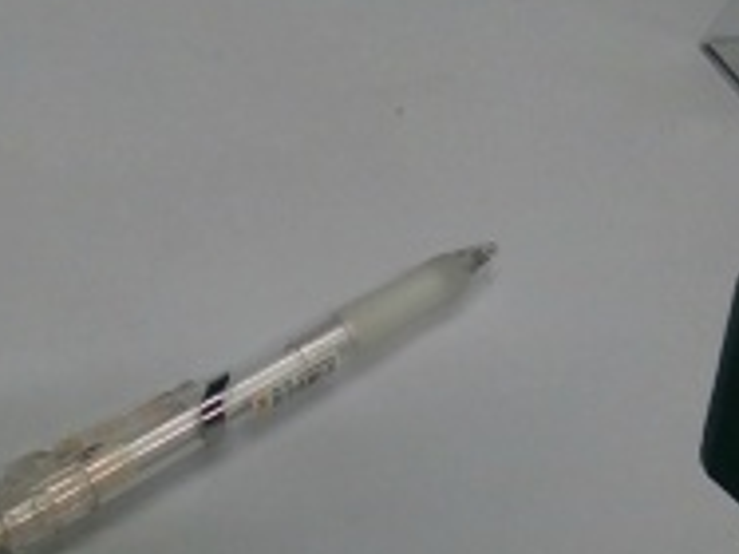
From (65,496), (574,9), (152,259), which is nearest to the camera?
(65,496)

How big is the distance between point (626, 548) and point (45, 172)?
0.163 meters

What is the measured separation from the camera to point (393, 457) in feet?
0.621

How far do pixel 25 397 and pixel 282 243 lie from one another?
0.076 m

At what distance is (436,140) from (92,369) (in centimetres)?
12.8

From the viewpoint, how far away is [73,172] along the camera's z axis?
0.215 meters

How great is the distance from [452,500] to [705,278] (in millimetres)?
110

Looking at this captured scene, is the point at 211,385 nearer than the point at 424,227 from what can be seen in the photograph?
Yes

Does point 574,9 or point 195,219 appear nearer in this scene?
point 195,219

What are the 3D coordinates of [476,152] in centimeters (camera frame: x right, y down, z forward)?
(3.0, -3.7, 26.3)

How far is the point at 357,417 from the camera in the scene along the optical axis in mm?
193

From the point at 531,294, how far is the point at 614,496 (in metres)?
0.056

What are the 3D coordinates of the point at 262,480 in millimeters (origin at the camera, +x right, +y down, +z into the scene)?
(-23, 42, 176)

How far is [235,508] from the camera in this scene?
171 mm

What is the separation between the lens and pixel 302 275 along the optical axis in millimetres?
214

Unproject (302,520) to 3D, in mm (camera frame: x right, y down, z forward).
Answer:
(-14, 49, 174)

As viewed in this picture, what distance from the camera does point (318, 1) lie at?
29.3 cm

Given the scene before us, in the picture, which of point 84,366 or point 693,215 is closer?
point 84,366

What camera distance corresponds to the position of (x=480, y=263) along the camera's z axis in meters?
0.230

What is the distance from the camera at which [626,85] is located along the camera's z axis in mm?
306

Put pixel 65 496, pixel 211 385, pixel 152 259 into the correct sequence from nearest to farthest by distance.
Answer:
pixel 65 496 < pixel 211 385 < pixel 152 259

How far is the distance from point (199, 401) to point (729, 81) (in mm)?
237

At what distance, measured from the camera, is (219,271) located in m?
0.208
